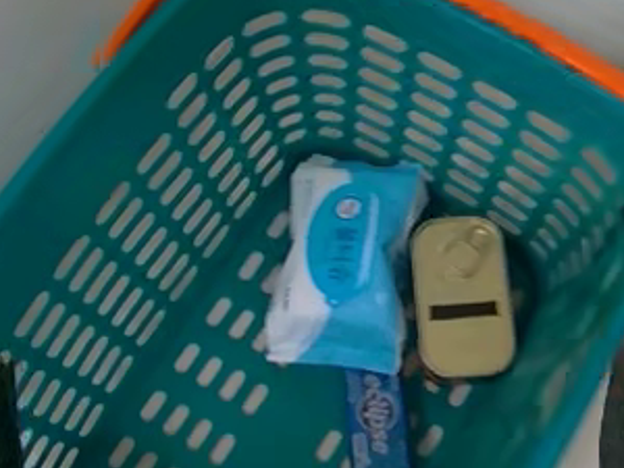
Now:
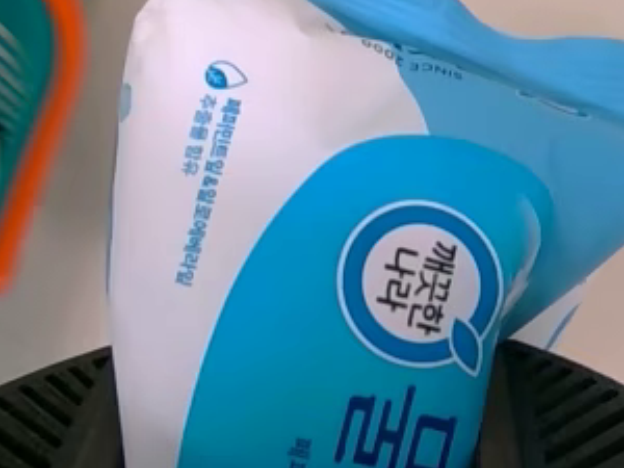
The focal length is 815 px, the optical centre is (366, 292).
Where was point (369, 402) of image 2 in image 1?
out of view
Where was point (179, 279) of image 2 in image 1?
out of view
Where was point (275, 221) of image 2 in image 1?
out of view
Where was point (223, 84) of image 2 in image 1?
out of view
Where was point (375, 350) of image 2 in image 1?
out of view
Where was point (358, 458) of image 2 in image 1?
out of view
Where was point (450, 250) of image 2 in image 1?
out of view
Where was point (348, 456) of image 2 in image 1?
out of view
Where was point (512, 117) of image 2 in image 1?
out of view
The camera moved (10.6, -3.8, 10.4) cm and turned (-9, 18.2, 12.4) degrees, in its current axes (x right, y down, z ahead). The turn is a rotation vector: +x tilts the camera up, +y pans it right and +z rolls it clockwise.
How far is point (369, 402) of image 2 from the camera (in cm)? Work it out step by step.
In image 1: out of view, so can't triangulate
Estimated depth ≈ 10.4 cm
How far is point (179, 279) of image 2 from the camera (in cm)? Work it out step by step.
In image 1: out of view, so can't triangulate
Estimated depth ≈ 10.5 cm
